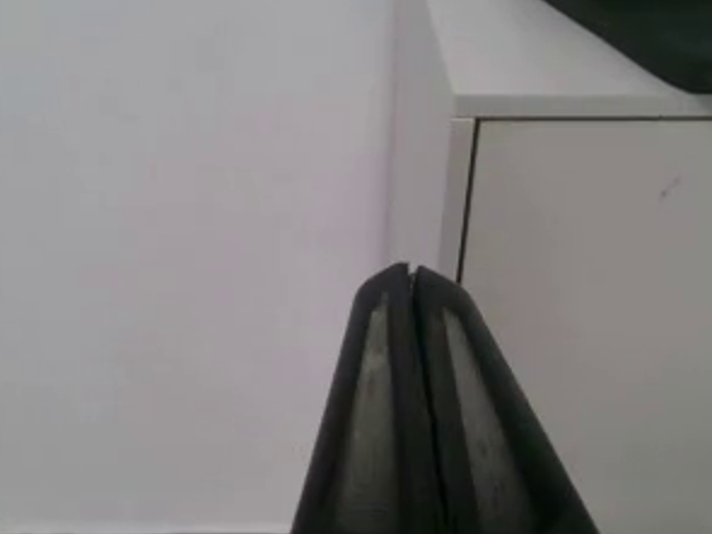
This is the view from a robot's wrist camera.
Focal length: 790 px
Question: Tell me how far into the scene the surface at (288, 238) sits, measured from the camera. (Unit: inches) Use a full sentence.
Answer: The range from the camera to the surface at (288, 238) is 29.8 in.

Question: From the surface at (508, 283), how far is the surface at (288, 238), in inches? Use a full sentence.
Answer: Going straight from the surface at (508, 283) to the surface at (288, 238) covers 15.1 in.

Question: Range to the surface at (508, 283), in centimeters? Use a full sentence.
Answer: The surface at (508, 283) lies at roughly 40.2 cm from the camera.

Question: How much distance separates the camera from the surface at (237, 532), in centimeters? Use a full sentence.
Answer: Relative to the camera, the surface at (237, 532) sits at a depth of 102.6 cm.

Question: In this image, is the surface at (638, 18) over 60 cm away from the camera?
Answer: No

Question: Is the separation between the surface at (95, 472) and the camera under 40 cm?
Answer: No

